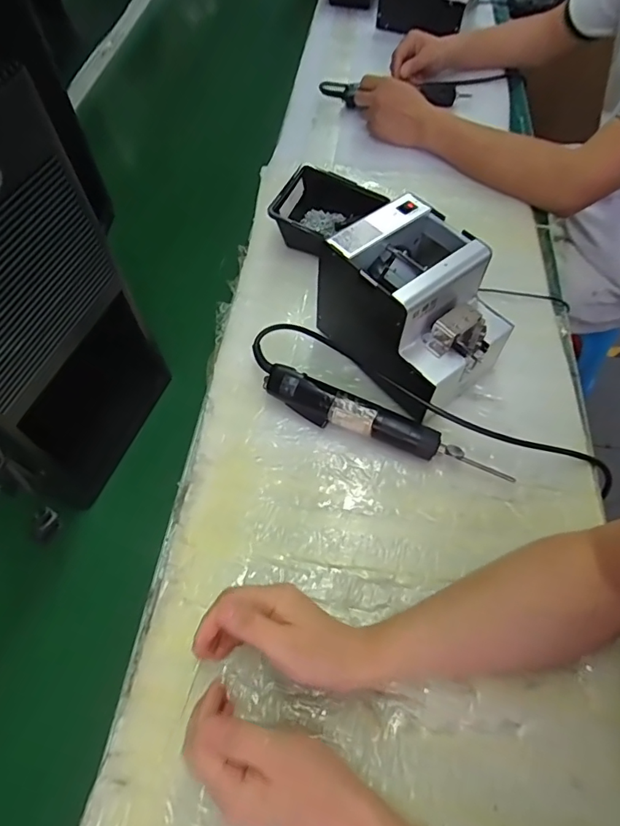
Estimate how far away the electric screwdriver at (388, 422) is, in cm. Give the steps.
Edges: (266, 375), (512, 482)
Actual span across the view: about 28.8 cm
Apparent span = sqrt((512 - 266)^2 + (482 - 375)^2) = 268 px
Focal length: about 490 px
Depth = focal length * actual span / apparent span = 490 * 28.8 / 268 = 52.7 cm
